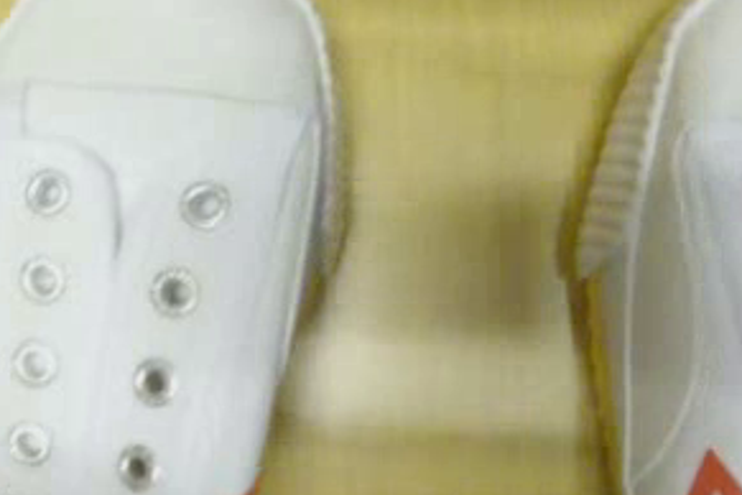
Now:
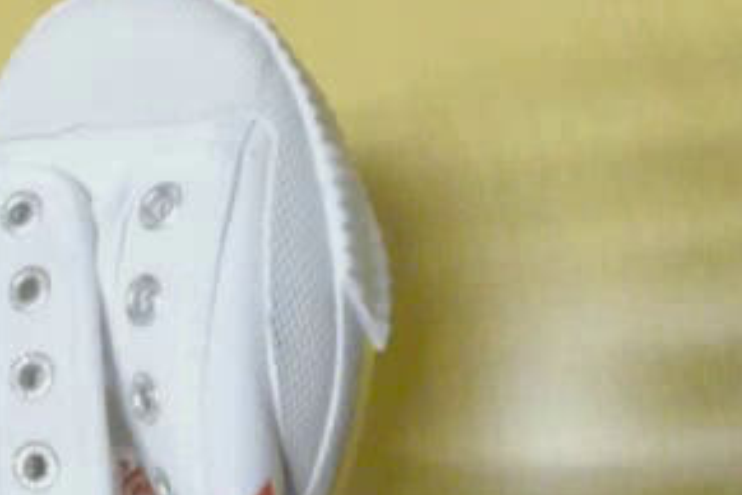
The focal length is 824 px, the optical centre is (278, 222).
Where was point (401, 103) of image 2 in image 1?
out of view
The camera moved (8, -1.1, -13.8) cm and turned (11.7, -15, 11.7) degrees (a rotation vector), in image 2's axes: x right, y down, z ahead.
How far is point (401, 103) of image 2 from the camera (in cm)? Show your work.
In image 1: out of view, so can't triangulate
Depth: about 31.7 cm
